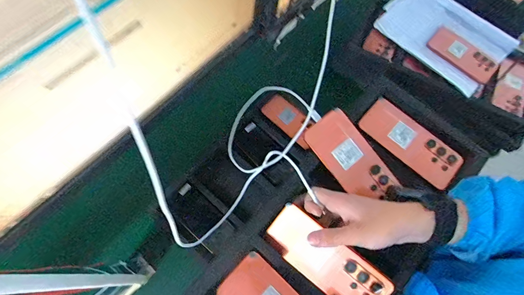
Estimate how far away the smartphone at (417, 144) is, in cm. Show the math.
Edges: (367, 111), (455, 176)
Actual size parallel to the image plane ≈ 18.3 cm
Size in the image = √((455 − 367)² + (176 − 111)²) = 109 px
Focal length ≈ 290 px
Distance = focal length × actual size ÷ size in the image = 290 × 18.3 ÷ 109 = 48.7 cm
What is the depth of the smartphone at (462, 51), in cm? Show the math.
Edges: (433, 35), (492, 75)
Actual size parallel to the image plane ≈ 17.8 cm
Size in the image = √((492 − 433)² + (75 − 35)²) = 71 px
Distance = focal length × actual size ÷ size in the image = 290 × 17.8 ÷ 71 = 72.7 cm
